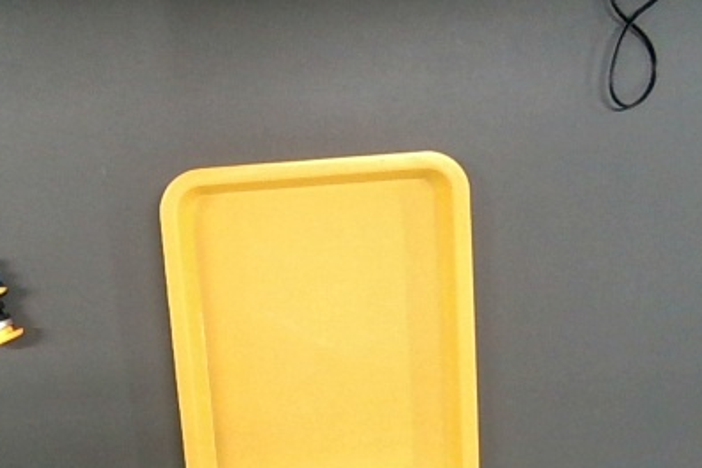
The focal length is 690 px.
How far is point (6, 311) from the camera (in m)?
0.631
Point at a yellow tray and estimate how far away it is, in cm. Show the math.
Position in the image: (319, 346)
Opposite edges: (174, 355), (476, 331)
Span in the image = sqrt((476 - 174)**2 + (355 - 331)**2) = 303 px
Real span ~ 26.8 cm
Distance = focal length * real span / span in the image = 690 * 26.8 / 303 = 61.0 cm
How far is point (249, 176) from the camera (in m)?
0.582
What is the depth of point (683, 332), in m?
0.633
